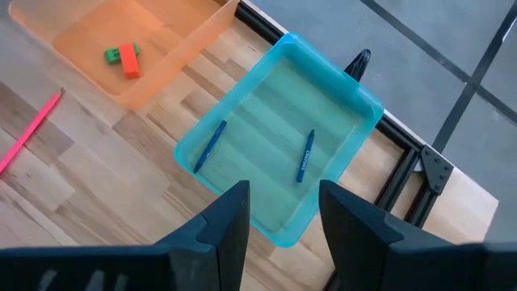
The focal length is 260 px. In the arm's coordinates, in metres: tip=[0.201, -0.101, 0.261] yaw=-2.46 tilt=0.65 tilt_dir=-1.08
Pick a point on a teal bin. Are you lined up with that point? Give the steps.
Teal bin: pixel (279, 154)
Going straight down, the gripper lands at: (244, 212)
Offset right in the picture: about 0.054 m
Offset up in the picture: about 0.087 m
Picture right, in the arm's axes = (cos(yaw), sin(yaw)) = (cos(-2.46), sin(-2.46)) = (-0.777, -0.630)
Picture up, in the arm's axes = (-sin(yaw), cos(yaw)) = (0.630, -0.777)
Move = offset right * picture right + offset up * picture up = 0.054 * (-0.777, -0.630) + 0.087 * (0.630, -0.777) = (0.013, -0.102) m
Target = tip + move = (0.201, -0.101) + (0.013, -0.102) = (0.214, -0.203) m
Length of the move = sqrt(0.013^2 + (-0.102)^2) = 0.103 m
Lined up (within 0.02 m)? 0.103 >= 0.02, so no
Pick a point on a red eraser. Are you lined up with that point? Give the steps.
Red eraser: pixel (124, 56)
Going straight down, the gripper lands at: (244, 212)
Offset right in the picture: about -0.184 m
Offset up in the picture: about 0.221 m
Picture right, in the arm's axes = (cos(yaw), sin(yaw)) = (cos(-2.46), sin(-2.46)) = (-0.777, -0.630)
Picture up, in the arm's axes = (-sin(yaw), cos(yaw)) = (0.630, -0.777)
Move = offset right * picture right + offset up * picture up = -0.184 * (-0.777, -0.630) + 0.221 * (0.630, -0.777) = (0.282, -0.056) m
Target = tip + move = (0.201, -0.101) + (0.282, -0.056) = (0.483, -0.157) m
Length of the move = sqrt(0.282^2 + (-0.056)^2) = 0.288 m
Lined up (within 0.02 m)? 0.288 >= 0.02, so no
